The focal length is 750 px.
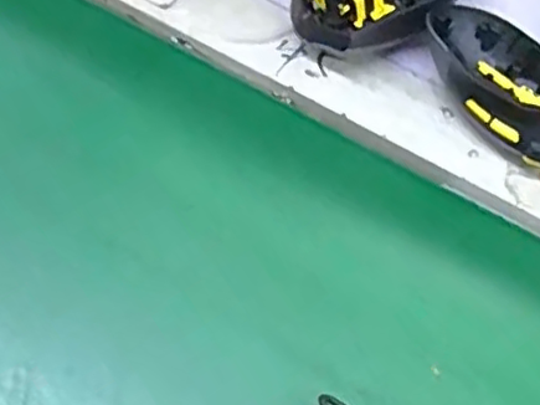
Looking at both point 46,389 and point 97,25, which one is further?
point 97,25

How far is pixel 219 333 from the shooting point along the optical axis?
1.203 ft

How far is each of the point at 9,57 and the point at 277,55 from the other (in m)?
0.15

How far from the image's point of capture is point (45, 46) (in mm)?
452

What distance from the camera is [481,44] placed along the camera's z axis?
425mm

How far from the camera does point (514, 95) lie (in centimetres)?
37.0

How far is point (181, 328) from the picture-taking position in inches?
14.55

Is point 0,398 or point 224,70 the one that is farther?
point 224,70

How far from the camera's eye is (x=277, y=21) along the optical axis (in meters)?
0.45

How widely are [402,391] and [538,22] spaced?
0.814ft

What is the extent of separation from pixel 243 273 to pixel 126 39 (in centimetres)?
16.3

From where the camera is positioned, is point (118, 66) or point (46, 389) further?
point (118, 66)

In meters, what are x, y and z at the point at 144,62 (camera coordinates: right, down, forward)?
(-0.070, -0.080, 0.443)

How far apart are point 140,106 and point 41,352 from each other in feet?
0.47

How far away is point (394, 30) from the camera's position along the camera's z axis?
41.1 cm

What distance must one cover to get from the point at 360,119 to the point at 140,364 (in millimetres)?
175

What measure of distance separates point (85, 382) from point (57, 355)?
1.9 centimetres

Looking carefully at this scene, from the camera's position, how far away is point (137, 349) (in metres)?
0.37

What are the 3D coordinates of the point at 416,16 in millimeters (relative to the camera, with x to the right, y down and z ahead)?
(81, -102, 407)

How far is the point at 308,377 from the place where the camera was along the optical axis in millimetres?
354

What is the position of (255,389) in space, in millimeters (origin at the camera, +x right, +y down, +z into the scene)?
(-6, 87, 353)
